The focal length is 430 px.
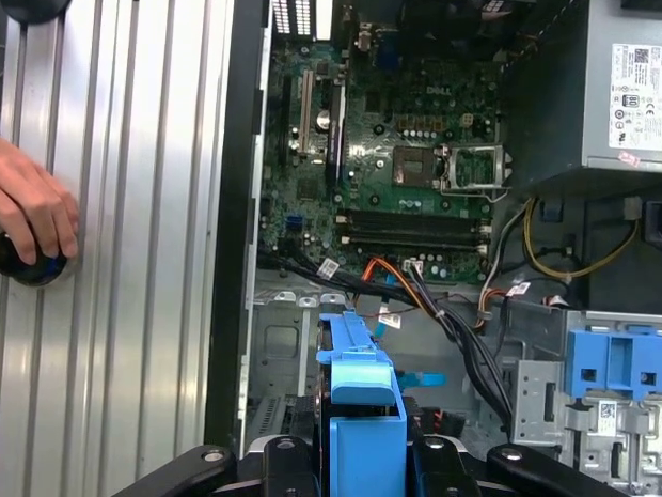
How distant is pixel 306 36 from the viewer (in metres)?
0.441

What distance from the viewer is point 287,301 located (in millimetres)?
303

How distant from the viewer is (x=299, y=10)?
393mm

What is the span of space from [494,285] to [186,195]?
34.5 centimetres

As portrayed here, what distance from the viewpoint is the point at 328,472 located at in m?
0.115

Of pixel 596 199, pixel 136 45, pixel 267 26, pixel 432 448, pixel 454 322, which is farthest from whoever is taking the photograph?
pixel 136 45

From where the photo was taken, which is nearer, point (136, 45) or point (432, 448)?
point (432, 448)

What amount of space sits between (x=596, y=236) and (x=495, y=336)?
6.36 inches

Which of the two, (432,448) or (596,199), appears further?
(596,199)

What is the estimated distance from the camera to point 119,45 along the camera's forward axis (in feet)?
1.521

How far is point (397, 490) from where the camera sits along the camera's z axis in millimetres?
112

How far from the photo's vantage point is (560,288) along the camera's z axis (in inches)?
16.13

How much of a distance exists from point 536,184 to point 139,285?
0.410 m

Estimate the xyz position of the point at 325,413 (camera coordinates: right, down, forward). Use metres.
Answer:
(-0.002, 0.048, 0.122)

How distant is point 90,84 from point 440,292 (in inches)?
17.50

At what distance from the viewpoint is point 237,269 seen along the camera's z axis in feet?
0.934

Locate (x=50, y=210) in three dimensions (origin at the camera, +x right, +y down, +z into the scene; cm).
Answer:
(-27.4, -3.8, 40.7)

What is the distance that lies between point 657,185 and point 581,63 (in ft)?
0.385

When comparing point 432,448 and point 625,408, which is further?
point 625,408

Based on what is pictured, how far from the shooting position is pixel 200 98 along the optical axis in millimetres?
464

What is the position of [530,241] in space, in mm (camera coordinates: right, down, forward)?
(199, -7, 424)

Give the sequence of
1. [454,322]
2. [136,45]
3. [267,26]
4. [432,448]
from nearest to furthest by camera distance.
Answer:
[432,448] → [267,26] → [454,322] → [136,45]

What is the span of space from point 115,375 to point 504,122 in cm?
49.6
